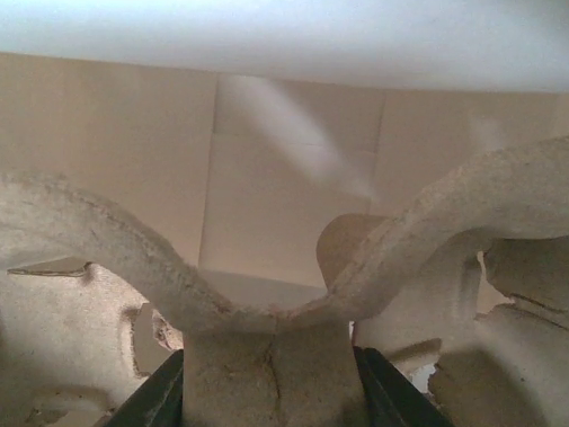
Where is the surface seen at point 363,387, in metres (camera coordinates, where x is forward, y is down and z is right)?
(0.079, 0.031, 0.014)

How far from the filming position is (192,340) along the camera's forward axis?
0.08 metres

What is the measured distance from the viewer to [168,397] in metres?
0.07

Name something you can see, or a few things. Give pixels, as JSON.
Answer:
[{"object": "moulded pulp cup carrier", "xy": [54, 227]}]

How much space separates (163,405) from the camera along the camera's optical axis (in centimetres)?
6.8

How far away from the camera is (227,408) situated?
0.233ft

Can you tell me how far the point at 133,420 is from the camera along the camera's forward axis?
0.06 meters

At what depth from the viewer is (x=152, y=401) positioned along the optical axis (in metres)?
0.07

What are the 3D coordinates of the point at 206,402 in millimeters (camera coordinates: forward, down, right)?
(73, 32, -13)

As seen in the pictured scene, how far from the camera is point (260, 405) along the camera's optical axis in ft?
0.23

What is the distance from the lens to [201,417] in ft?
0.24
